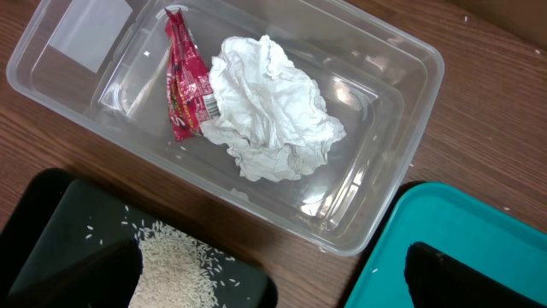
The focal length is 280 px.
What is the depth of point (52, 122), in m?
0.323
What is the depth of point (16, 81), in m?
0.235
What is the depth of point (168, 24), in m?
0.317
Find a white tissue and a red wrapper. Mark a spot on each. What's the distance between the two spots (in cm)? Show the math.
White tissue: pixel (274, 125), depth ≈ 28.8 cm
Red wrapper: pixel (191, 97), depth ≈ 29.7 cm
Gap in the image plane ≈ 9.5 cm
Depth gap = 29.7 − 28.8 = 0.9 cm
Distance = √(gap in the image plane² + depth gap²) = √(9.5² + 0.9²) = 9.5 cm
